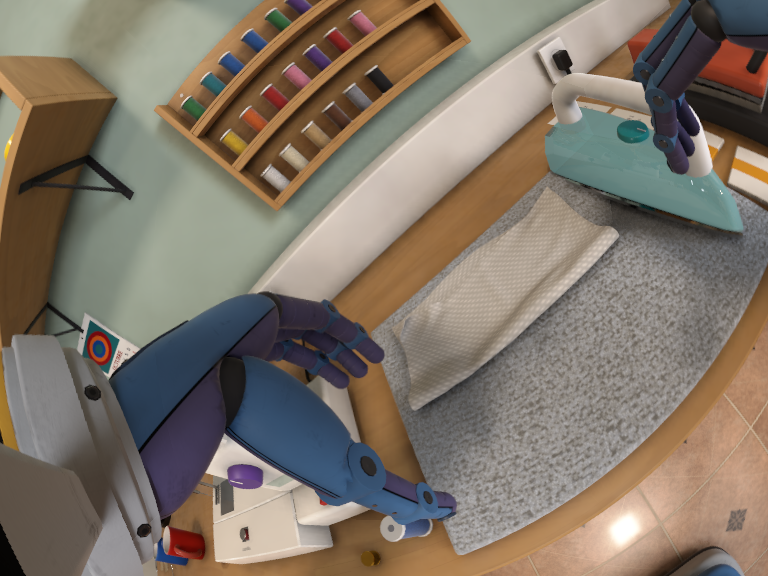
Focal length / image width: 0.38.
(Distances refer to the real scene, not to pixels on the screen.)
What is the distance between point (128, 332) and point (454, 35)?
3.299 ft

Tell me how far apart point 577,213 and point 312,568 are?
599 mm

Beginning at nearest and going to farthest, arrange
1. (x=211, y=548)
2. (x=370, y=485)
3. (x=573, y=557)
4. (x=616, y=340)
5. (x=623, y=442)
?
1. (x=370, y=485)
2. (x=623, y=442)
3. (x=616, y=340)
4. (x=211, y=548)
5. (x=573, y=557)

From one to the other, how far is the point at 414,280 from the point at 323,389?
8.75 inches

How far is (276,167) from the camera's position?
0.48 metres

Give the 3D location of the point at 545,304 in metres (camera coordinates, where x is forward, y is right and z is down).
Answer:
(0.274, 0.167, 0.017)

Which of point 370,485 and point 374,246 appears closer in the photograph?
point 370,485

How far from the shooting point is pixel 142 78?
30.6 centimetres

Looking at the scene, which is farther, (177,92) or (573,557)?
(573,557)

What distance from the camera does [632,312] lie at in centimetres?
21.3

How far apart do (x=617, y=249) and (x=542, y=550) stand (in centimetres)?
96.1

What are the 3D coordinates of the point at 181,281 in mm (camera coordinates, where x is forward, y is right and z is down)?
(549, -449, -14)

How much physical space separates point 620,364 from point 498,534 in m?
0.19

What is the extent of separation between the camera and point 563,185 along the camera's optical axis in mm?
348

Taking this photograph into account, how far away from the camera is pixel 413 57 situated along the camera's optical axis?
1.406 ft

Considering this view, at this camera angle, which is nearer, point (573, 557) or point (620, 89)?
point (620, 89)

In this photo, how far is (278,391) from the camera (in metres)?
0.08

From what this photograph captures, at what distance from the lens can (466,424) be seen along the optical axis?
0.28 meters

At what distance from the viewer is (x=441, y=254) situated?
46.8 cm

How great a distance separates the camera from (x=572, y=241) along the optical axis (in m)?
0.30

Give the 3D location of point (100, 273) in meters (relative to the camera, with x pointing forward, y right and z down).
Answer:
(0.463, -0.662, -0.034)

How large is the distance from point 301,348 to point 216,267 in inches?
18.80

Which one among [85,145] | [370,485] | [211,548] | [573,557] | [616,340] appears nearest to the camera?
[370,485]
